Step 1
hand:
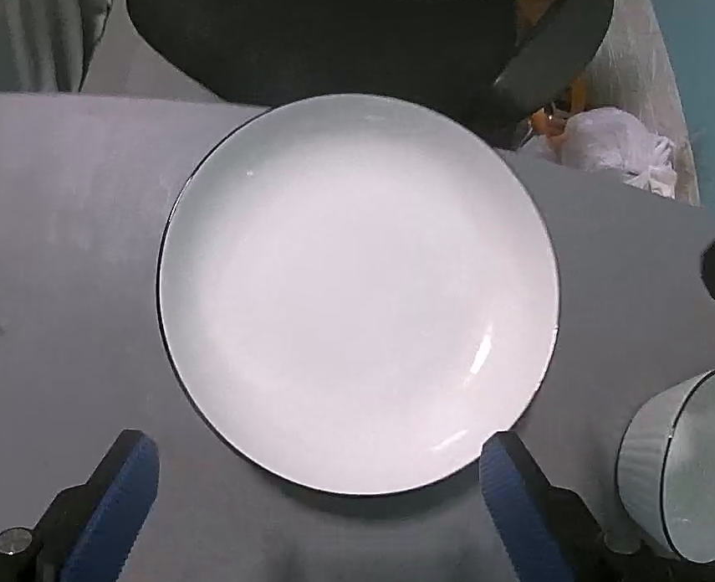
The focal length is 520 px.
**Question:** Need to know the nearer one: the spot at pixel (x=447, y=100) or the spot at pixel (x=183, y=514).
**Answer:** the spot at pixel (x=183, y=514)

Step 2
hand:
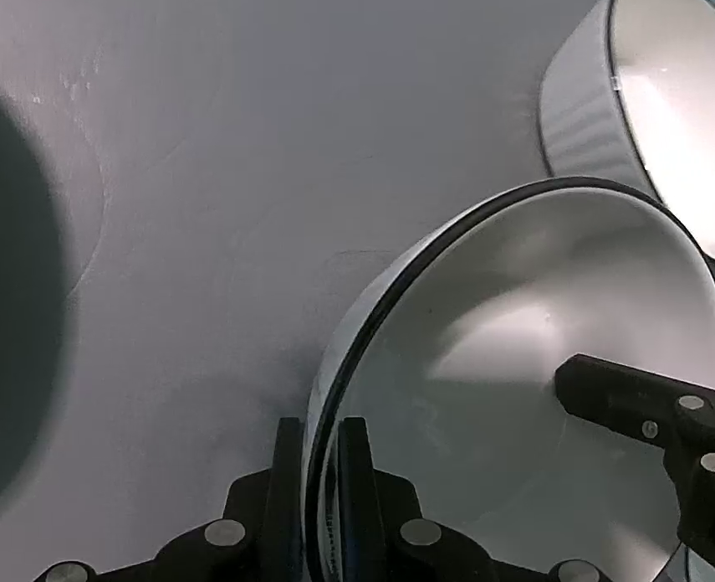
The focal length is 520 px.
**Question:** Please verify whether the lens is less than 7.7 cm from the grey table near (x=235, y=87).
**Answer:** no

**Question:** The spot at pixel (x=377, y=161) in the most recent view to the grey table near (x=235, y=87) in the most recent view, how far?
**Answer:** roughly 5.6 cm

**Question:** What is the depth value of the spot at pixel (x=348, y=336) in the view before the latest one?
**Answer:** roughly 24.8 cm

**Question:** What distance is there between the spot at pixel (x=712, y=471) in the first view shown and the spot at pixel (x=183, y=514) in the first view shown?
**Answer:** roughly 32.5 cm

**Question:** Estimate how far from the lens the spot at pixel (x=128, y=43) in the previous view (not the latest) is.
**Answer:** roughly 97.0 cm

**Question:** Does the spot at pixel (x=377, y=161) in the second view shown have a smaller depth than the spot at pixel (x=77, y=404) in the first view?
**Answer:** yes

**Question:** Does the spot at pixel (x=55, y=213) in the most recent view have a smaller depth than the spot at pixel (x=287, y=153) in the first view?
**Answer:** yes

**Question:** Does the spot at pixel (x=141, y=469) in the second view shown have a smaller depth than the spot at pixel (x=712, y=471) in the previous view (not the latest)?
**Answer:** yes

